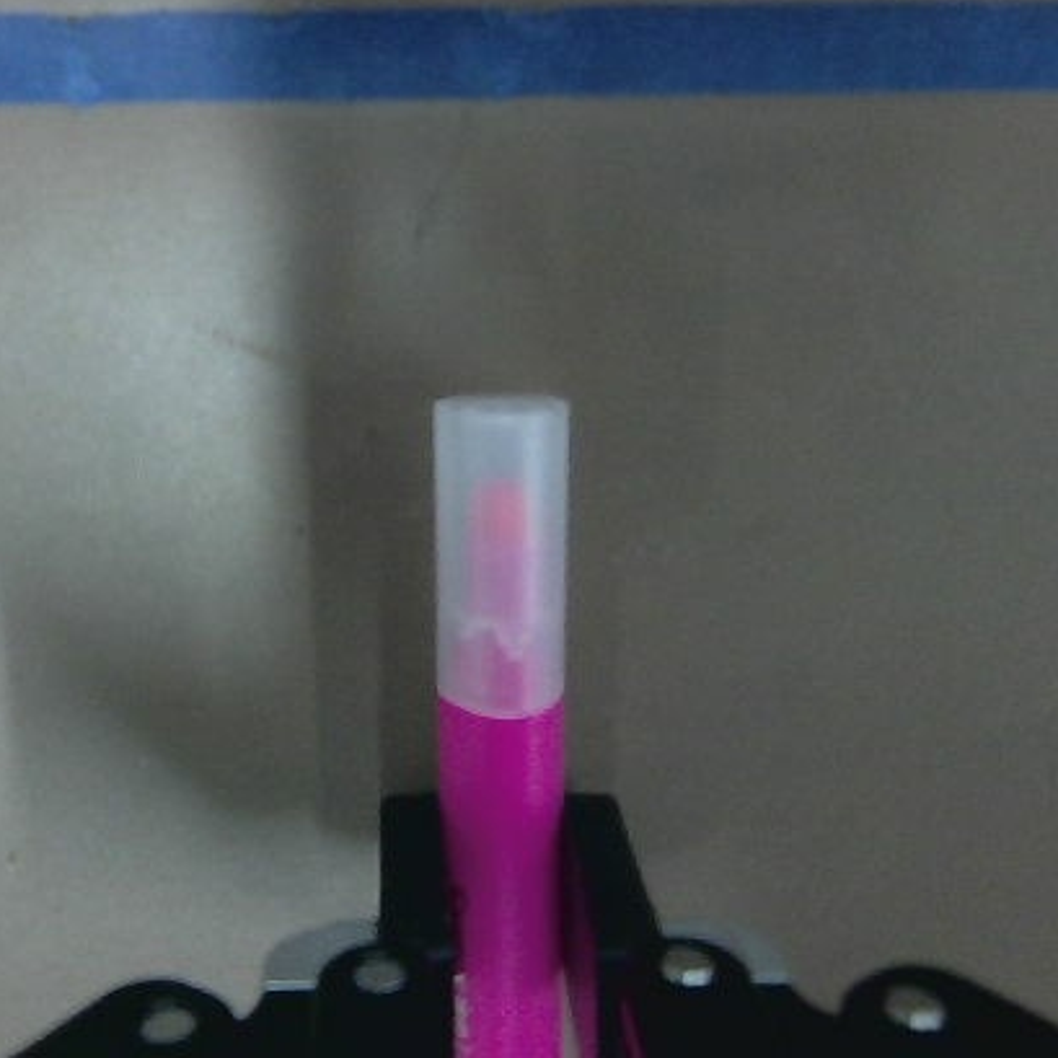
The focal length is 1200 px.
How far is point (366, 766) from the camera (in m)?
0.156
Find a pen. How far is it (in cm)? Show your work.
Position in the image: (497, 448)
Opposite edges: (441, 726), (562, 726)
Apparent size = 562 - 441 = 121 px
Actual size ≈ 1.4 cm
Distance from the camera = focal length * actual size / apparent size = 1200 * 1.4 / 121 = 13.9 cm
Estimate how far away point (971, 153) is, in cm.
14.3
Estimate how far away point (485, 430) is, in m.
0.134
